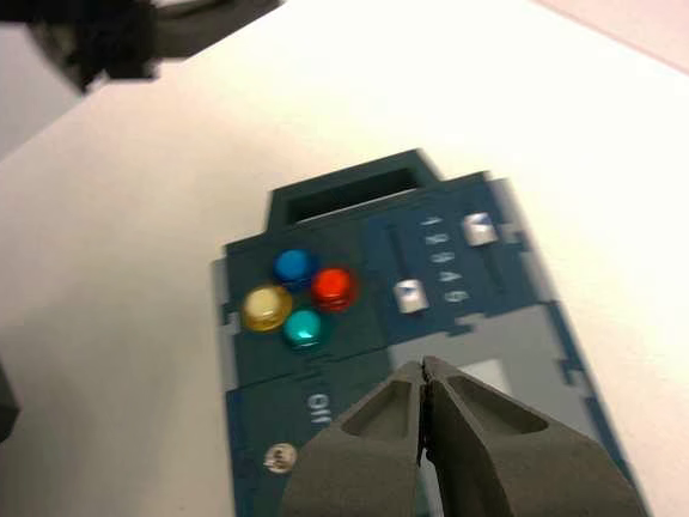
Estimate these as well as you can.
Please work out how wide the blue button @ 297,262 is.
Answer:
About 2.8 cm
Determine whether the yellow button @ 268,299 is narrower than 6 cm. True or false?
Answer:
True
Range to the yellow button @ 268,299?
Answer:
About 33.3 cm
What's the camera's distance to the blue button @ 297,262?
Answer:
About 34.3 cm
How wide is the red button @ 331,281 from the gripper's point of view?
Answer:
About 2.9 cm
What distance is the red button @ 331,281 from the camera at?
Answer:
About 33.2 cm
